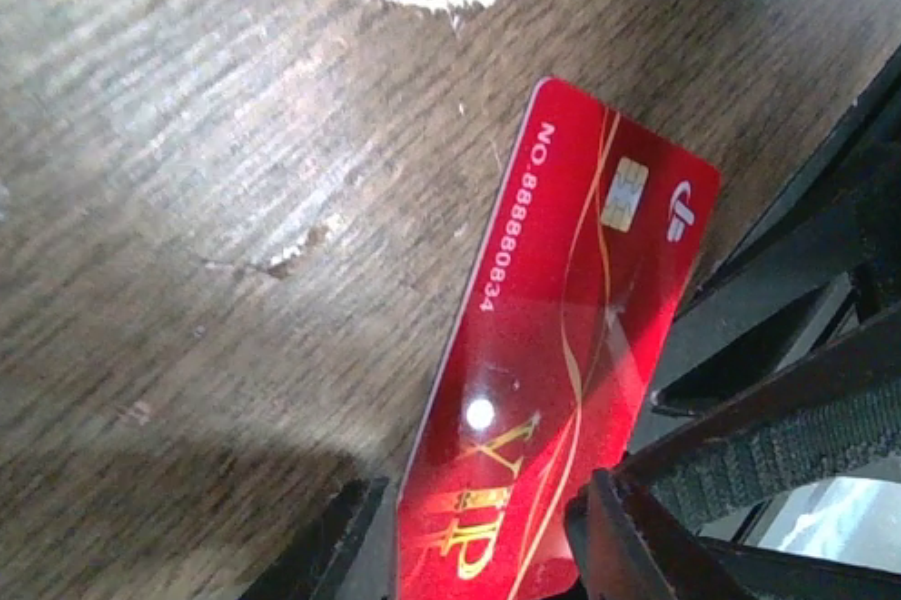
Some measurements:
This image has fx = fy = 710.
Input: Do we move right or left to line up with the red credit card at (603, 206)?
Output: right
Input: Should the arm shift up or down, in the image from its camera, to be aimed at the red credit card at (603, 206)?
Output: up
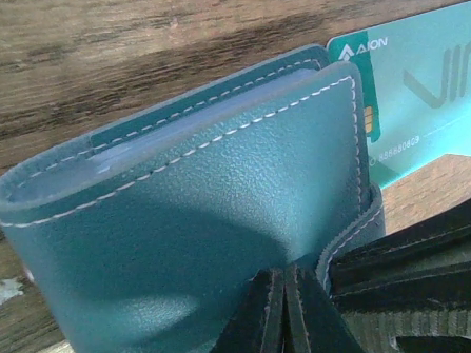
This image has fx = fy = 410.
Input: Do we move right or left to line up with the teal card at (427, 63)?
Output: right
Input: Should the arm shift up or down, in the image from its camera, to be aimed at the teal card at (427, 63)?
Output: up
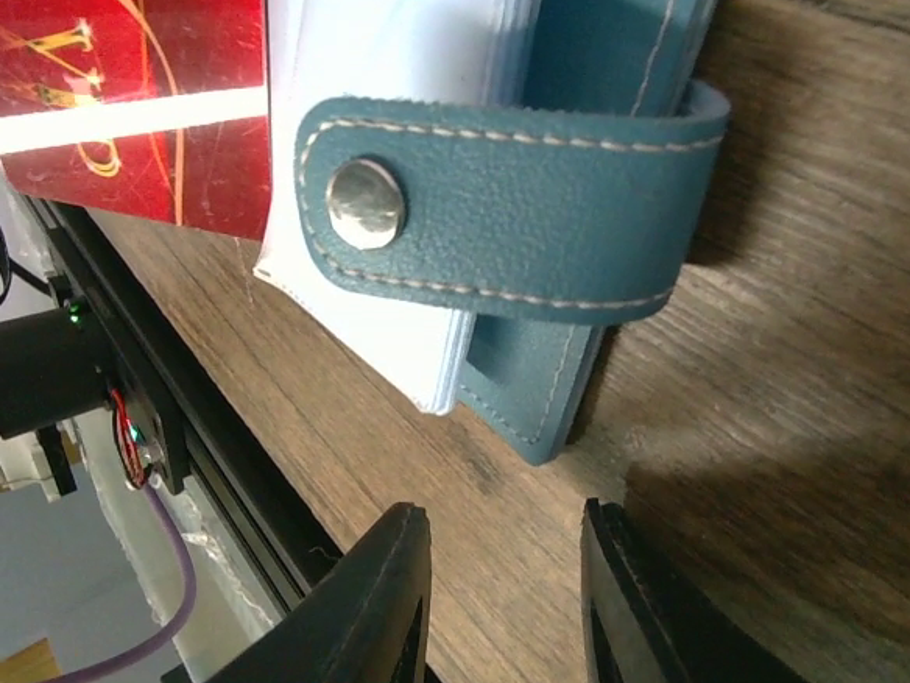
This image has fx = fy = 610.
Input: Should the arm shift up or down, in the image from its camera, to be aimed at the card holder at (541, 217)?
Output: up
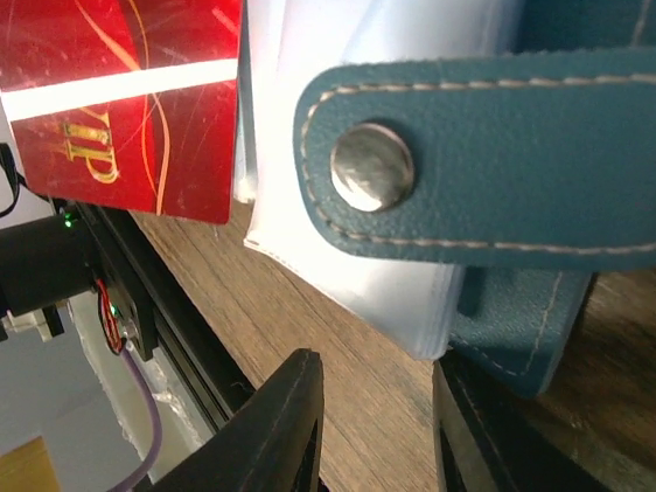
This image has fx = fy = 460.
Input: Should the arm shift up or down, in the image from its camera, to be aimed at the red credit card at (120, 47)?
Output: up
